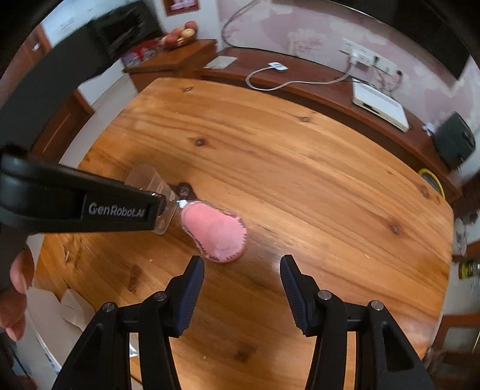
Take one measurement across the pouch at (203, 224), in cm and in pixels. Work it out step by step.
True span ≈ 7.4 cm
Edge pixels: (179, 208), (244, 252)
Span in the image = √((244 − 179)² + (252 − 208)²) = 78 px
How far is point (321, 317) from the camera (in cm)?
6.6
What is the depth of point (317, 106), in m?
0.703
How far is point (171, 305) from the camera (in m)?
0.072
